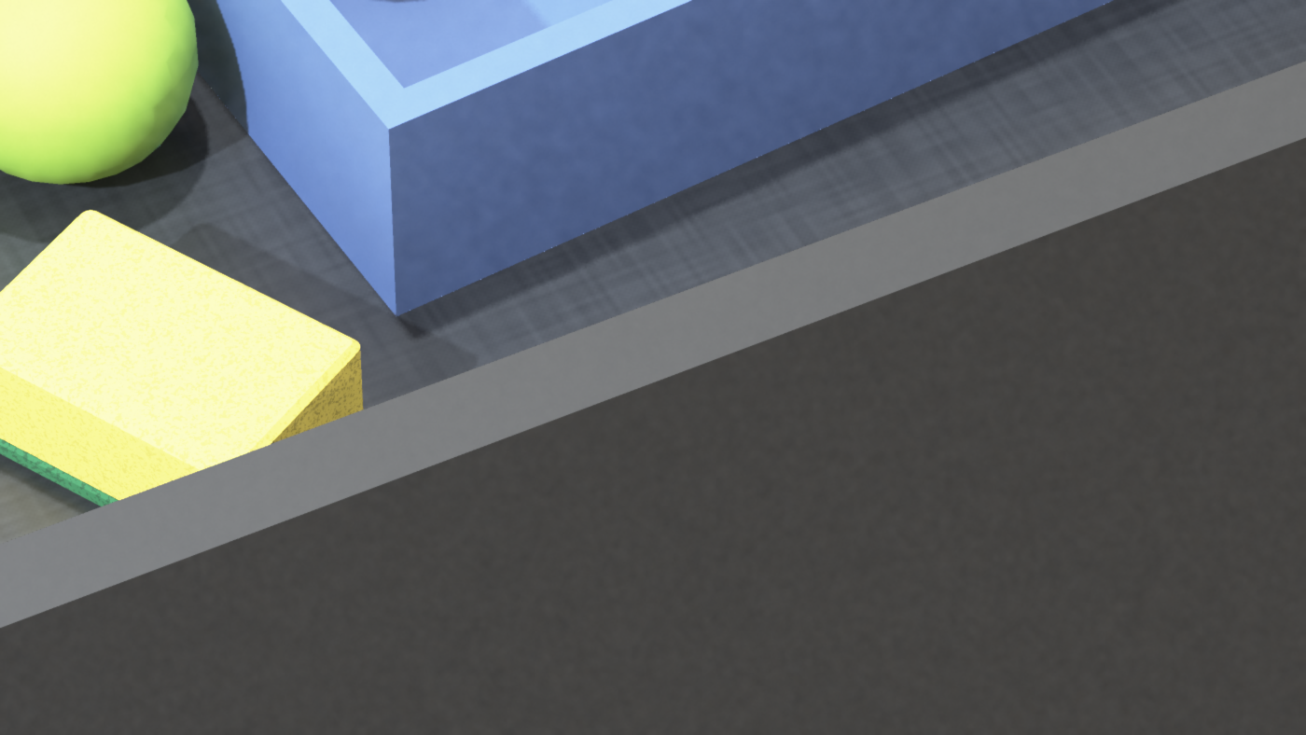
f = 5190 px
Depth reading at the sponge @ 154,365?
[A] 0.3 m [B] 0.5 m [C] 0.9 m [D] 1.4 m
[D]
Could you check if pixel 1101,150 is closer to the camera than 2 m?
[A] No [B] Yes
[B]
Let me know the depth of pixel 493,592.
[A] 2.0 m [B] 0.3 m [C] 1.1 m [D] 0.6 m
[C]
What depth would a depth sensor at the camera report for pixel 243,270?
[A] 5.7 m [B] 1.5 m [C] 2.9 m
[B]
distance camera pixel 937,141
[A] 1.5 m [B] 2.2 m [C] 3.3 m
[A]
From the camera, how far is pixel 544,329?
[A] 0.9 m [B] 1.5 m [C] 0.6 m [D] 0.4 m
[B]
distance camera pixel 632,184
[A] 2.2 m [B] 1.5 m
[B]
